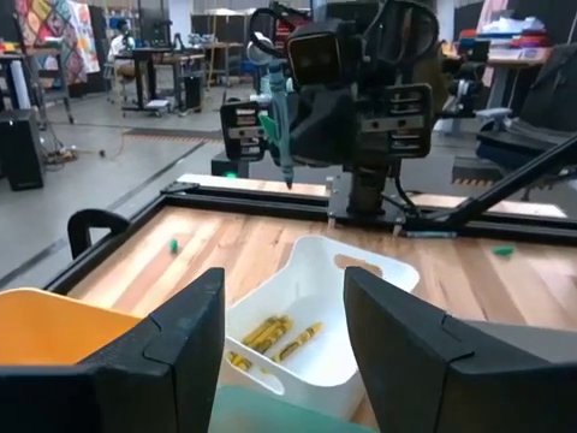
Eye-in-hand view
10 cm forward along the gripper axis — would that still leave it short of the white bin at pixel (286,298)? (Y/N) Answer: Y
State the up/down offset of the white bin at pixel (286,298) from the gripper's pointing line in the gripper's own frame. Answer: down 18.8 cm
